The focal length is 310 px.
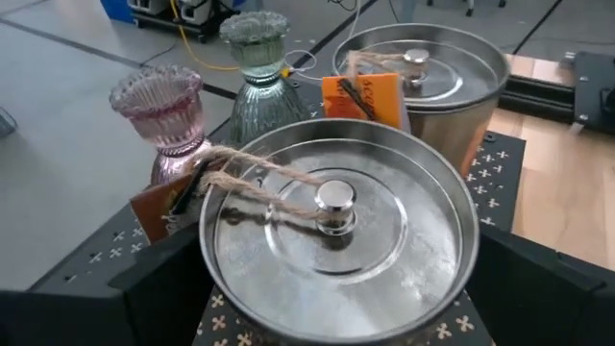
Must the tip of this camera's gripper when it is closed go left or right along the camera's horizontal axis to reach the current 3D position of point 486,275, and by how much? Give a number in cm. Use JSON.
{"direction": "right", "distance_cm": 3.9}

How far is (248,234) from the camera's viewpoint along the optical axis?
87 millimetres

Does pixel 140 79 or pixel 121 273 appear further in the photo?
pixel 140 79

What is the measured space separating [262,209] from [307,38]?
2668 millimetres

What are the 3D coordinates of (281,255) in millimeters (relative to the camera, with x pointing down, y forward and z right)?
(21, 84, -8)

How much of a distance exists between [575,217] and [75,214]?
179.3 centimetres

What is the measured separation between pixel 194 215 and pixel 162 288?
29 millimetres

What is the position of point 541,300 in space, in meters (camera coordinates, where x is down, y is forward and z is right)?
(0.028, 0.069, 0.052)

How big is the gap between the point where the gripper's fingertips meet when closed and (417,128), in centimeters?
5.0

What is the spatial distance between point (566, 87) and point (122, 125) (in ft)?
6.909

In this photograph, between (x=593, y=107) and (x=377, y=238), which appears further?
(x=593, y=107)

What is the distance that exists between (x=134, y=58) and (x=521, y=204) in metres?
2.861

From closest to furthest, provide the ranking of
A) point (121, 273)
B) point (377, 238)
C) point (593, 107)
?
point (121, 273) → point (377, 238) → point (593, 107)

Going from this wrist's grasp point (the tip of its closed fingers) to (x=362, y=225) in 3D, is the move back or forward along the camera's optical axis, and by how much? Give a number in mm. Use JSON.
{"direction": "back", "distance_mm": 20}

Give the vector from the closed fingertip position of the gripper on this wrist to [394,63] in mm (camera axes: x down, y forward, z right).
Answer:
(-66, 19, 25)

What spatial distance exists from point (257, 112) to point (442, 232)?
13.3 cm

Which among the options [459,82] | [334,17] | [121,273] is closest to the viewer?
[121,273]

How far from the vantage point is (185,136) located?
14.1 centimetres

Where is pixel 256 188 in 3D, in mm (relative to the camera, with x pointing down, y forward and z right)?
(4, 94, -16)

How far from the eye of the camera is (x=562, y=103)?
1.441 feet

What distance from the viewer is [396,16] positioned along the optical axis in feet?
8.827

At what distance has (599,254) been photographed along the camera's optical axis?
304 millimetres

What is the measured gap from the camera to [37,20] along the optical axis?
308.4cm

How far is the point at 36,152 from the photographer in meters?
1.765

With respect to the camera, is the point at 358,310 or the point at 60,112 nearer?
the point at 358,310

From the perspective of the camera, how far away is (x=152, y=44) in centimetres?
261.3

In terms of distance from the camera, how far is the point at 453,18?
2.640 meters
